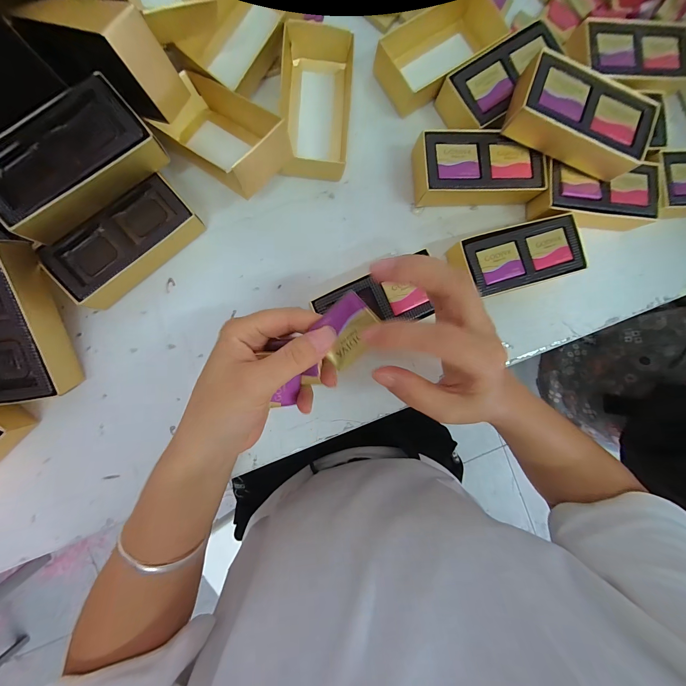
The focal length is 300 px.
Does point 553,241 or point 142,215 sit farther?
point 553,241

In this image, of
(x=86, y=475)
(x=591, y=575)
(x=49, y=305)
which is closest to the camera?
(x=591, y=575)

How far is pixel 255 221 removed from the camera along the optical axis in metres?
0.279

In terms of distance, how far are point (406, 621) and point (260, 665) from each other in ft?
0.275

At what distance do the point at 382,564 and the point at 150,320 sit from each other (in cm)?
27.1

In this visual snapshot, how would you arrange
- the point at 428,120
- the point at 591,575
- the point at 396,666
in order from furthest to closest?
1. the point at 428,120
2. the point at 591,575
3. the point at 396,666

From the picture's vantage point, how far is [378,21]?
291 millimetres

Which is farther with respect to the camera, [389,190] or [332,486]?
[332,486]

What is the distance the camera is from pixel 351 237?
0.290m

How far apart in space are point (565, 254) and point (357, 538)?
1.008ft

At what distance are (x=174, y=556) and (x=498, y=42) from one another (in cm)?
49.9

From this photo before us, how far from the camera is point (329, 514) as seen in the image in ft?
0.899

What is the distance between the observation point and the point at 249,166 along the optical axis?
0.219 m

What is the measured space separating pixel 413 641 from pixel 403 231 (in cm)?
30.5

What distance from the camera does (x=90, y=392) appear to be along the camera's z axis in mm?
260

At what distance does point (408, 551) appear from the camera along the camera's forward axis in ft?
0.718

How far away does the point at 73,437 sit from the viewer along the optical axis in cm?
25.8

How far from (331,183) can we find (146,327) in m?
0.215

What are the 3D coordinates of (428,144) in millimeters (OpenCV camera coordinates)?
(76, -177, 267)

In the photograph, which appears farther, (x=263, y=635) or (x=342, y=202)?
(x=342, y=202)

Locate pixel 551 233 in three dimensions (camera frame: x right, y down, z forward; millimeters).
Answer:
(192, -100, 277)

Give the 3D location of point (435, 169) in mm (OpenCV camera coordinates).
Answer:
(82, -154, 268)

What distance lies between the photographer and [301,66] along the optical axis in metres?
0.282
